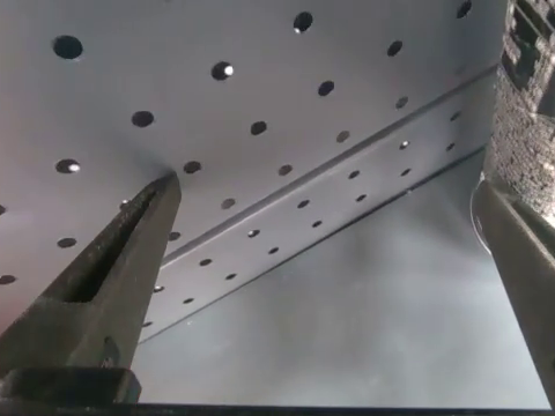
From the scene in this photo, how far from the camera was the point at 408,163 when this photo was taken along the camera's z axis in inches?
6.82

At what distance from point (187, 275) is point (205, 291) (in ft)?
0.072

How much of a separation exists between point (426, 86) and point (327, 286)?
4.04 inches

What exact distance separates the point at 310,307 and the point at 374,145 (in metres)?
0.086

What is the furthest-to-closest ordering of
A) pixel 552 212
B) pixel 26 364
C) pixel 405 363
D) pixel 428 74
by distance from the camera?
pixel 405 363
pixel 428 74
pixel 552 212
pixel 26 364

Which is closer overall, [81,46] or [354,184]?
[81,46]

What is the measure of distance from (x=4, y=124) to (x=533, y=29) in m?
0.115

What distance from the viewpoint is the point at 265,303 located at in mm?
194

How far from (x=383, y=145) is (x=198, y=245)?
0.087 metres

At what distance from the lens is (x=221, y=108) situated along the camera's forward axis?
11.1 cm

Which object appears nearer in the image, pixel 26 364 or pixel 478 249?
pixel 26 364

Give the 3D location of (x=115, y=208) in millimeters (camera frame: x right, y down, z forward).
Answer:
(-53, 0, 126)

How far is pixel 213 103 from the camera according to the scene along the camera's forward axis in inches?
4.27

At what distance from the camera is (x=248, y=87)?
0.109 meters

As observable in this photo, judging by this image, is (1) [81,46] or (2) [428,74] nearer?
(1) [81,46]

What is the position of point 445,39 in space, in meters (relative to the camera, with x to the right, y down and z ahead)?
(0.056, -0.056, 0.122)

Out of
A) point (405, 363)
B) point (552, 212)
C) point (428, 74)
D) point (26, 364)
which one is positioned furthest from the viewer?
point (405, 363)

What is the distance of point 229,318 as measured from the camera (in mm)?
197

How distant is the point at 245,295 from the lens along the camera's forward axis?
199 millimetres

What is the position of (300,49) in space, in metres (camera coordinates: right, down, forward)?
(0.007, -0.044, 0.105)

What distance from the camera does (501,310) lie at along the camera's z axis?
6.27 inches

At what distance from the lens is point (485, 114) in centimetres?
16.6

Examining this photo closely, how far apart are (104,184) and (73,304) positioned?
1.79 inches
